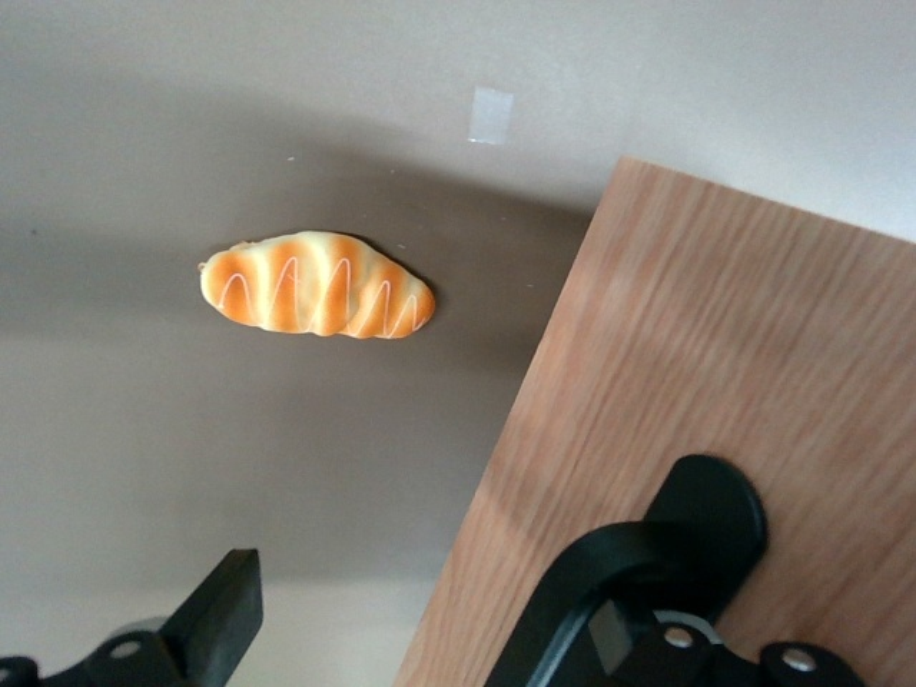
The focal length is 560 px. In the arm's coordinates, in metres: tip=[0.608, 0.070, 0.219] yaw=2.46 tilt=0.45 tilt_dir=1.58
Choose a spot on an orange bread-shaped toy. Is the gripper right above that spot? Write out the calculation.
Orange bread-shaped toy: pixel (318, 285)
Where the gripper would land: (342, 295)
Offset right in the image ~ -0.013 m
Offset up in the image ~ 0.008 m
Image right, in the arm's axes = (cos(yaw), sin(yaw)) = (cos(2.46), sin(2.46)) = (-0.777, 0.630)
Image up, in the arm's axes = (-sin(yaw), cos(yaw)) = (-0.630, -0.777)
Move = offset right * image right + offset up * image up = -0.013 * (-0.777, 0.630) + 0.008 * (-0.630, -0.777) = (0.005, -0.014) m
Target = tip + move = (0.608, 0.070) + (0.005, -0.014) = (0.613, 0.056) m
Length of the move = sqrt(0.005**2 + (-0.014)**2) = 0.015 m
Lined up (within 0.02 m)? 0.015 < 0.02, so yes
